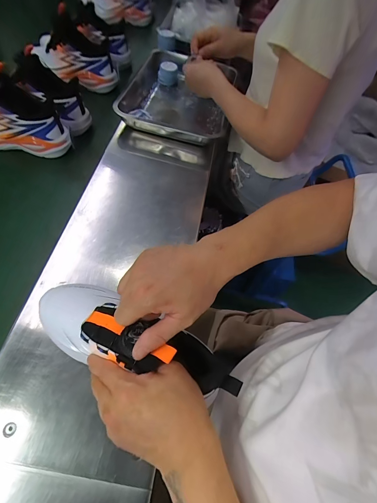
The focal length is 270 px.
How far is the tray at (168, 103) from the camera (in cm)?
69.1
